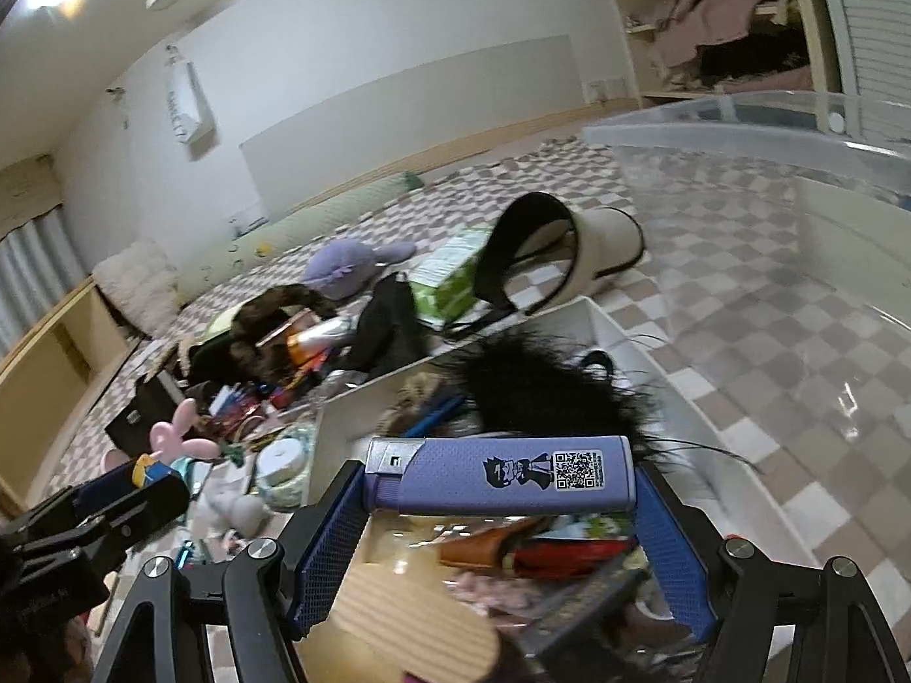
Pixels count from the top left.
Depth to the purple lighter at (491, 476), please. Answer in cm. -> 10.7 centimeters
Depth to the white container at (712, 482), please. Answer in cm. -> 22.0 centimeters
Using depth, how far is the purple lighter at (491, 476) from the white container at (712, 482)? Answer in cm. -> 18.1 centimeters
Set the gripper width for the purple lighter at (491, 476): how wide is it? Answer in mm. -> 22 millimeters
